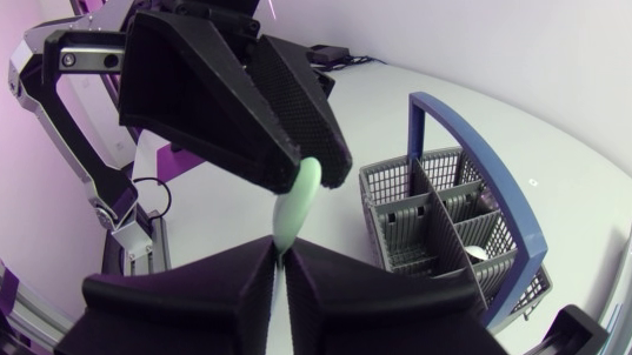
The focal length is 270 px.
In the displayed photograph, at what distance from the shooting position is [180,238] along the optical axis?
456 millimetres

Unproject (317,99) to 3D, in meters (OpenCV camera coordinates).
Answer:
(0.001, -0.029, 0.097)

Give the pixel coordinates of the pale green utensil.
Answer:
(297, 195)

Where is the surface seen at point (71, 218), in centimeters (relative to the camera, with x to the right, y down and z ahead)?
(-184.1, 33.5, 138.6)

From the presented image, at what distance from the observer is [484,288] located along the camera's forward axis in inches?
8.56

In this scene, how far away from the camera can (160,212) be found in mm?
529

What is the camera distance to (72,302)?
40.44 inches

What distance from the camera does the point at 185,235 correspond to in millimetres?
460

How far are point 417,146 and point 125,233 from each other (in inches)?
18.43

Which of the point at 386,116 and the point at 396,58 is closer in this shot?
the point at 386,116

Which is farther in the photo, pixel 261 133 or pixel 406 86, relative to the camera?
pixel 406 86

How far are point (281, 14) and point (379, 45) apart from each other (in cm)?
84.1

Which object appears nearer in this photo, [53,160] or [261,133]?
[261,133]

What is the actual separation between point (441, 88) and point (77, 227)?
2.40m

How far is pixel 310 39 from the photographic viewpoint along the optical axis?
133.7 cm

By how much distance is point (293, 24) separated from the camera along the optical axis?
139.3cm

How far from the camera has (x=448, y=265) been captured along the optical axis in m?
0.25

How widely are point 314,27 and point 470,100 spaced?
0.93 metres
